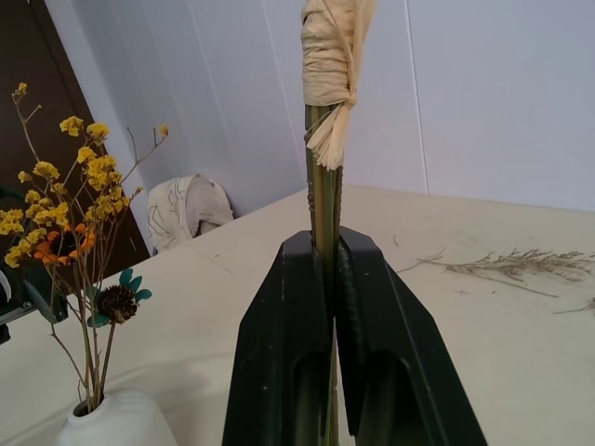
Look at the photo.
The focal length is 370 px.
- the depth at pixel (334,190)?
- 3.0 inches
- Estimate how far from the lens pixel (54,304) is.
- 10.1 inches
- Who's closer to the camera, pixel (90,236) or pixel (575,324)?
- pixel (90,236)
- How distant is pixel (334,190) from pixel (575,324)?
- 14.6 inches
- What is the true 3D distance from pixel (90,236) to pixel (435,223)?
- 19.5 inches
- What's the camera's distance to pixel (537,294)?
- 14.8 inches
